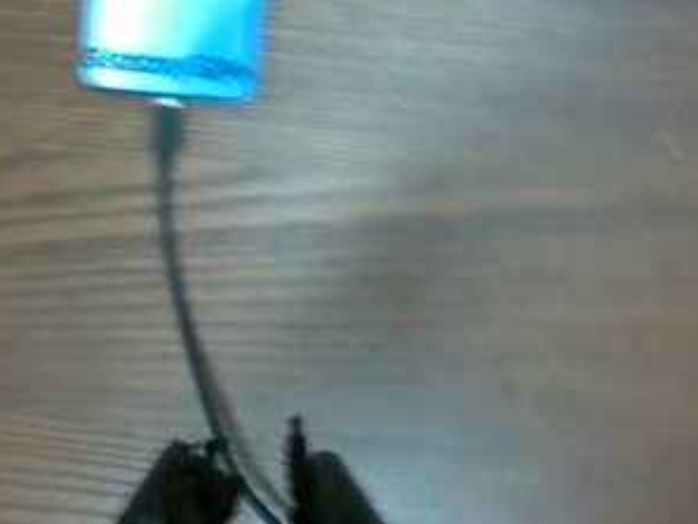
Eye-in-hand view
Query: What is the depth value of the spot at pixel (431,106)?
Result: Roughly 313mm.
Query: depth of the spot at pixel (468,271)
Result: Roughly 322mm.
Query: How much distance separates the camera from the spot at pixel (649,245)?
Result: Roughly 318mm.
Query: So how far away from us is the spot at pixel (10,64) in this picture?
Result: Roughly 317mm.
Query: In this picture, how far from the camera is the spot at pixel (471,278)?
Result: Roughly 322mm.
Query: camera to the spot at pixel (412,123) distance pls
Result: Roughly 314mm.
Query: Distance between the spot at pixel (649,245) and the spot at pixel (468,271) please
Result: Roughly 71mm.
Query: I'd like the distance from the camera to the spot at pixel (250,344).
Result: Roughly 329mm.
